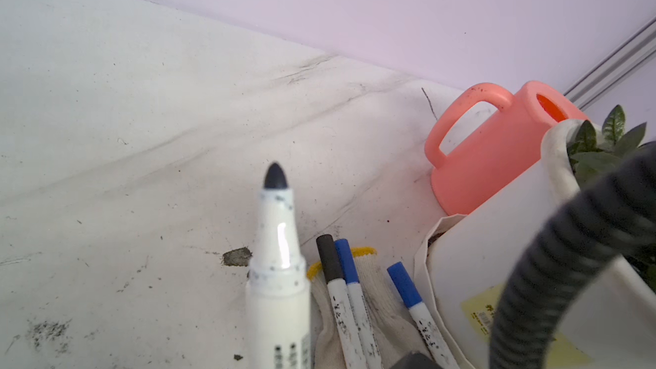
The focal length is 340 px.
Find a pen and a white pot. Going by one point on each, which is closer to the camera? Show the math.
Pen: pixel (278, 285), depth ≈ 6.5 cm
White pot: pixel (622, 335), depth ≈ 17.8 cm
Compare the depths: 6.5 < 17.8
Answer: pen
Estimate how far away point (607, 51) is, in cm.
52.4
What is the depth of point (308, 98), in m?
0.365
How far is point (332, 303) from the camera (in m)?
0.240
